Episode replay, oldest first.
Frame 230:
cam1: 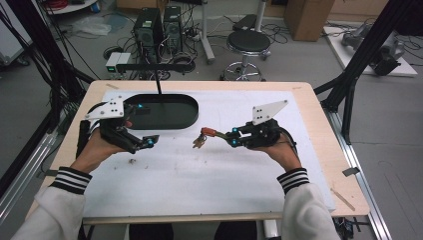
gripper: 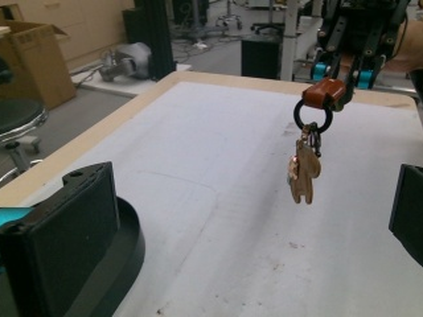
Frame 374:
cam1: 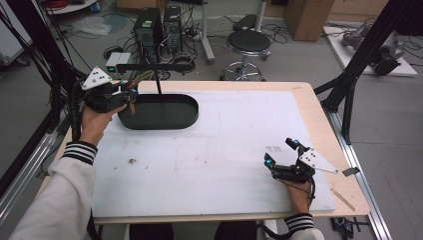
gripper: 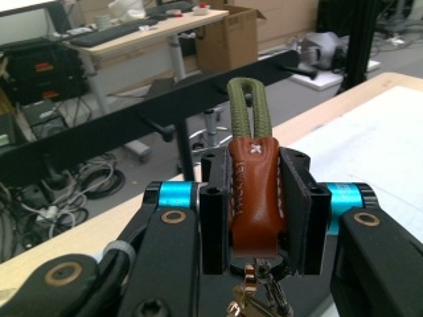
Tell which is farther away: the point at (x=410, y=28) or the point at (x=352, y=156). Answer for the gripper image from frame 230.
point at (x=352, y=156)
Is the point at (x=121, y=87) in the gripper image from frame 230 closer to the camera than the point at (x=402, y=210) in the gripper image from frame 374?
No.
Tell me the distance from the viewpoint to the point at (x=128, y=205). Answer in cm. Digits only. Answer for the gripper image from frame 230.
31.8
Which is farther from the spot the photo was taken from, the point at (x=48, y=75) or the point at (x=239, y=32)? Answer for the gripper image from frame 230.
point at (x=239, y=32)
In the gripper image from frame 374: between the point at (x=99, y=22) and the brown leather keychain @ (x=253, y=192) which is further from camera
point at (x=99, y=22)
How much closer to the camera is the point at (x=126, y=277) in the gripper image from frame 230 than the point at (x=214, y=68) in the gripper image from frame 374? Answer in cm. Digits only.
221.1
